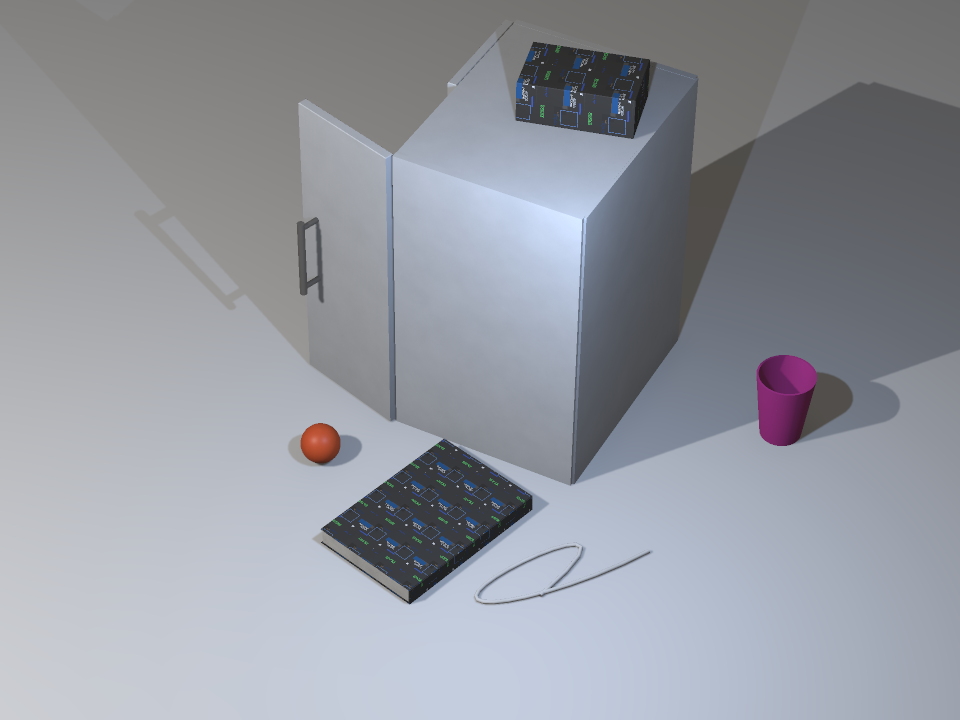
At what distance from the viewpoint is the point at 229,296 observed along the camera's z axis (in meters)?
4.060

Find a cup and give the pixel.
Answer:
(784, 397)

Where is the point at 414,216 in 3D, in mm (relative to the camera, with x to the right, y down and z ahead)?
(-87, -191, 3588)

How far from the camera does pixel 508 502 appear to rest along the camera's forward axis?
12.139 ft

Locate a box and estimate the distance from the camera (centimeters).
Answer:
[582,90], 354.7 centimeters

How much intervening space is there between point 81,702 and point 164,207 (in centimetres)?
101.8

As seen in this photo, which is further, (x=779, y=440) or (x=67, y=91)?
(x=67, y=91)

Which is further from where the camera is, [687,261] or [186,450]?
[687,261]

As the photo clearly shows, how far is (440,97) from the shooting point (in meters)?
4.440

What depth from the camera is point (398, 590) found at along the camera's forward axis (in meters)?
3.599

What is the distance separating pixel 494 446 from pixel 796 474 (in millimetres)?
427

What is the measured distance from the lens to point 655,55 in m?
4.534

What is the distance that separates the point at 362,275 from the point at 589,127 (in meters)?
0.390

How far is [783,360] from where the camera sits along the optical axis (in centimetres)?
381.0

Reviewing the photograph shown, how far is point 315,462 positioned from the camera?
377.5 centimetres

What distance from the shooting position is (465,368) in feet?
12.208

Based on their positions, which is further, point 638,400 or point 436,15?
point 436,15

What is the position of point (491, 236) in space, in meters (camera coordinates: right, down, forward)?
(0.015, -0.163, 3.541)

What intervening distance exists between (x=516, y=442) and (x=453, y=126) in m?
0.469
